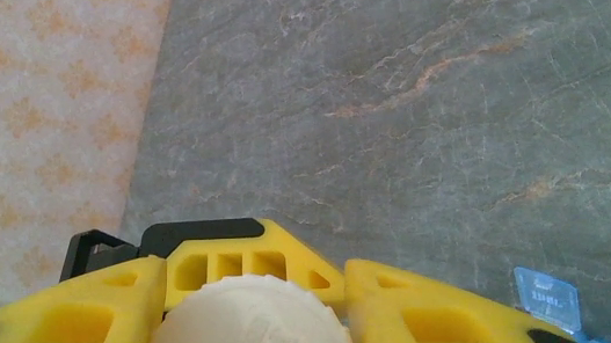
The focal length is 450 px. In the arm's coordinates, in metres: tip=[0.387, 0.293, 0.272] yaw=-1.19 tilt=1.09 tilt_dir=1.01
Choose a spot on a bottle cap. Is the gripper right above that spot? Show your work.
Bottle cap: at (255, 338)
Spot straight below the gripper: (600, 271)
Gap right in the picture ≈ 0.014 m (measured in the arm's xy plane; from this camera angle, the point appears left of the landing spot)
Gap up in the picture ≈ -0.009 m
Picture right, in the arm's axes = (cos(yaw), sin(yaw)) = (cos(-1.19), sin(-1.19)) = (0.372, -0.928)
Picture up, in the arm's axes = (-sin(yaw), cos(yaw)) = (0.928, 0.372)
Move = gap right * picture right + gap up * picture up = 0.014 * (0.372, -0.928) + (-0.009) * (0.928, 0.372) = (-0.003, -0.016) m
Goal = tip + move = (0.387, 0.293) + (-0.003, -0.016) = (0.384, 0.277) m
Distance to move = sqrt((-0.003)^2 + (-0.016)^2) = 0.016 m
Lined up (within 0.02 m)? 0.016 < 0.02, so yes
